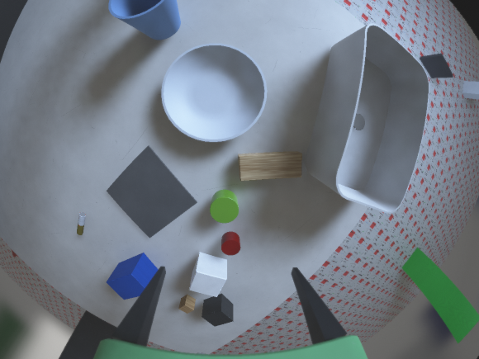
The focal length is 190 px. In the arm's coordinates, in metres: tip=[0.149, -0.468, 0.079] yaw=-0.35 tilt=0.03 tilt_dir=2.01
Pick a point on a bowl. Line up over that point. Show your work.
Bowl: at (214, 92)
Spot straight below the gripper: (228, 213)
Gap right in the image ≈ -0.022 m
Gap up in the image ≈ 0.156 m
Image right, in the arm's axes = (cos(yaw), sin(yaw)) = (cos(-0.35), sin(-0.35)) = (0.939, -0.343)
Image up, in the arm's axes = (-sin(yaw), cos(yaw)) = (0.343, 0.939)
Move = gap right × image right + gap up × image up = -0.022 × (0.939, -0.343) + 0.156 × (0.343, 0.939) = (0.033, 0.154) m
Target = tip + move = (0.149, -0.468) + (0.033, 0.154) = (0.182, -0.314) m
Distance to move = √(0.033² + 0.154²) = 0.157 m
Already lined up (within 0.02 m)? 0.157 ≥ 0.02, so no
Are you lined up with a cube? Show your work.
Cube: at (208, 275)
Spot straight below the gripper: (228, 213)
Gap right in the image ≈ -0.026 m
Gap up in the image ≈ -0.098 m
Image right, in the arm's axes = (cos(yaw), sin(yaw)) = (cos(-0.35), sin(-0.35)) = (0.939, -0.343)
Image up, in the arm's axes = (-sin(yaw), cos(yaw)) = (0.343, 0.939)
Move = gap right × image right + gap up × image up = -0.026 × (0.939, -0.343) + (-0.098) × (0.343, 0.939) = (-0.058, -0.083) m
Target = tip + move = (0.149, -0.468) + (-0.058, -0.083) = (0.091, -0.551) m
Distance to move = √((-0.058)² + (-0.083)²) = 0.101 m
Lined up (within 0.02 m)? 0.101 ≥ 0.02, so no
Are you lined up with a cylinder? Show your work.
Cylinder: at (224, 206)
Spot straight below the gripper: (228, 213)
Gap right in the image ≈ -0.007 m
Gap up in the image ≈ 0.009 m
Image right, in the arm's axes = (cos(yaw), sin(yaw)) = (cos(-0.35), sin(-0.35)) = (0.939, -0.343)
Image up, in the arm's axes = (-sin(yaw), cos(yaw)) = (0.343, 0.939)
Move = gap right × image right + gap up × image up = -0.007 × (0.939, -0.343) + 0.009 × (0.343, 0.939) = (-0.003, 0.011) m
Target = tip + move = (0.149, -0.468) + (-0.003, 0.011) = (0.146, -0.457) m
Distance to move = √((-0.003)² + 0.011²) = 0.011 m
Lined up (within 0.02 m)? 0.011 < 0.02, so yes
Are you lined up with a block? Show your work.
Block: at (270, 165)
Spot straight below the gripper: (228, 213)
Gap right in the image ≈ 0.052 m
Gap up in the image ≈ 0.065 m
Image right, in the arm's axes = (cos(yaw), sin(yaw)) = (cos(-0.35), sin(-0.35)) = (0.939, -0.343)
Image up, in the arm's axes = (-sin(yaw), cos(yaw)) = (0.343, 0.939)
Move = gap right × image right + gap up × image up = 0.052 × (0.939, -0.343) + 0.065 × (0.343, 0.939) = (0.071, 0.043) m
Target = tip + move = (0.149, -0.468) + (0.071, 0.043) = (0.220, -0.425) m
Distance to move = √(0.071² + 0.043²) = 0.083 m
Lined up (within 0.02 m)? 0.083 ≥ 0.02, so no
